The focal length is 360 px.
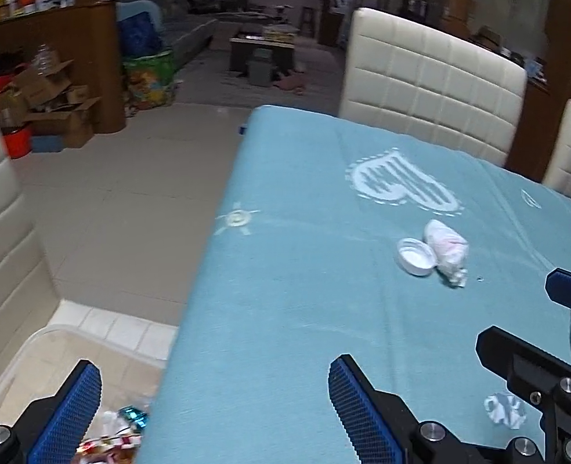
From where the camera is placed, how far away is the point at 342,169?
443 millimetres

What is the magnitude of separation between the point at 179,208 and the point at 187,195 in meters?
0.108

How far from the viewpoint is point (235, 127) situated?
2228 millimetres

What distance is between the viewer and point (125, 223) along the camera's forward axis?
4.577ft

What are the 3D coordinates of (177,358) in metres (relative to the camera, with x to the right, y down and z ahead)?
(-0.071, 0.086, 0.222)

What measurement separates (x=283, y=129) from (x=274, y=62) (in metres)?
2.801

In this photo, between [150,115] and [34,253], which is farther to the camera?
[150,115]

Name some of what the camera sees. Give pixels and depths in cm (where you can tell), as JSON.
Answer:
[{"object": "blue tablecloth", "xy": [302, 279], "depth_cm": 29.1}, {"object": "clear plastic bin", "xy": [24, 366]}, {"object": "crumpled white tissue", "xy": [447, 252], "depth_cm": 31.8}, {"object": "white round lid", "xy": [416, 255], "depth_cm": 32.6}]

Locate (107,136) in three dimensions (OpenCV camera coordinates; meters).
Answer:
(-1.073, -0.621, 1.965)

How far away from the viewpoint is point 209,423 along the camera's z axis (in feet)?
0.615

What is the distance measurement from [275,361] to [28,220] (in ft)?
1.400

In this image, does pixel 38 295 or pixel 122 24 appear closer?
pixel 38 295

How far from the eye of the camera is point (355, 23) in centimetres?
57.3

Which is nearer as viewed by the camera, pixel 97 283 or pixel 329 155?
pixel 329 155

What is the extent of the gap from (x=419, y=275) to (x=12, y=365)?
0.457 meters

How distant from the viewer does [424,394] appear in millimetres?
228

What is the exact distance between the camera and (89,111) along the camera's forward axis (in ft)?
6.077

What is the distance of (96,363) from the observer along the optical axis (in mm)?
379
